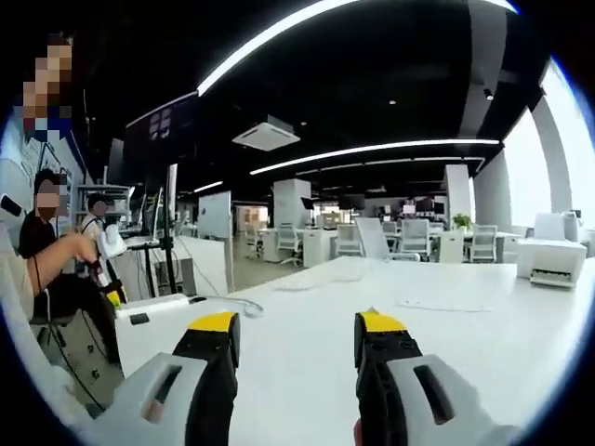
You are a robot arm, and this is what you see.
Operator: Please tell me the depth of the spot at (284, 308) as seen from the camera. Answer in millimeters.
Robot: 482 mm
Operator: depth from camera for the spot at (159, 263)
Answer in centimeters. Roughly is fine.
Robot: 146 cm
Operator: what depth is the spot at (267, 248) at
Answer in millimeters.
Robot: 4561 mm
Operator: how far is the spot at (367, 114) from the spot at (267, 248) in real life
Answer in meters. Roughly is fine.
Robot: 3.57 m
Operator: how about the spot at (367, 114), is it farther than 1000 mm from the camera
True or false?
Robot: true
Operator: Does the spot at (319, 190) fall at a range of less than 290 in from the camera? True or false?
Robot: true
